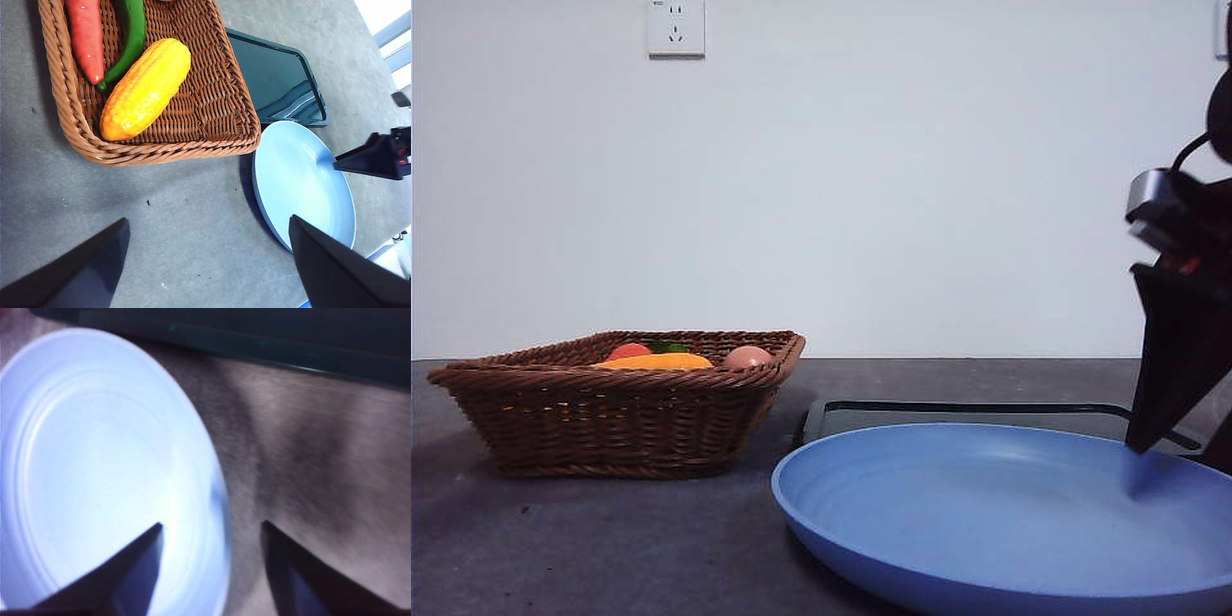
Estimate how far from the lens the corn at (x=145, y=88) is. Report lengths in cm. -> 25.5 cm
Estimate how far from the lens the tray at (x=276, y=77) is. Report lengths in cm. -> 50.4 cm
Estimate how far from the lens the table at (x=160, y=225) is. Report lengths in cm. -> 27.5 cm
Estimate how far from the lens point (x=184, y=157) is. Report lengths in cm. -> 24.4 cm
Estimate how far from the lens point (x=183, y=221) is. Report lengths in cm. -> 29.1 cm
